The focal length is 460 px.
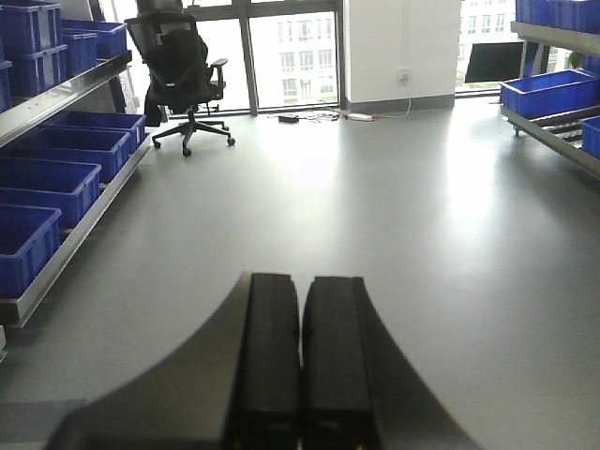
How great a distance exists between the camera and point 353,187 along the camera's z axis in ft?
8.69

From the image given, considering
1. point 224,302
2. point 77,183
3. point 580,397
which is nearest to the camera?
point 224,302

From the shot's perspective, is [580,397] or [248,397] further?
[580,397]

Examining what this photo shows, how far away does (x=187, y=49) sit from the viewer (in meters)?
3.28

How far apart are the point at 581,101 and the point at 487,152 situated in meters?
0.61

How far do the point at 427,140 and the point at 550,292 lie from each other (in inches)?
71.41

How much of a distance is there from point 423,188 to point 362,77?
1.78 meters

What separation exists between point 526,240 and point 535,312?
1.643 ft

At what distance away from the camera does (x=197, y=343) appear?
8.7 centimetres

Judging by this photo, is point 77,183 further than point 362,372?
Yes

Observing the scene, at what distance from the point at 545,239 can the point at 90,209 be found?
198.1 centimetres

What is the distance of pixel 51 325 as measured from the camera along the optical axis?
67.44 inches

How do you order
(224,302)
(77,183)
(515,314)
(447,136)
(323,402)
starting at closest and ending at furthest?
1. (323,402)
2. (224,302)
3. (515,314)
4. (77,183)
5. (447,136)

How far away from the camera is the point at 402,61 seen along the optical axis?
3955 millimetres

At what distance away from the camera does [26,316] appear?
1.53 metres

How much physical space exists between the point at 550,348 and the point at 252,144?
255.5 cm

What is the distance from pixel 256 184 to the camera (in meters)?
2.82

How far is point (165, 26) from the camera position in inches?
126.83

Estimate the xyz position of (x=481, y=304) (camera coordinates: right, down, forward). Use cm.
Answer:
(67.8, 34.9, 162.6)

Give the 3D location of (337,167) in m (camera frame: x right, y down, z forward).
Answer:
(0.324, -0.238, 2.956)

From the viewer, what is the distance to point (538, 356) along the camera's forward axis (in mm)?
1387

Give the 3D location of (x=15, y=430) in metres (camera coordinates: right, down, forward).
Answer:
(-0.756, 0.631, 1.296)

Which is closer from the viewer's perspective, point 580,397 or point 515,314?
point 580,397
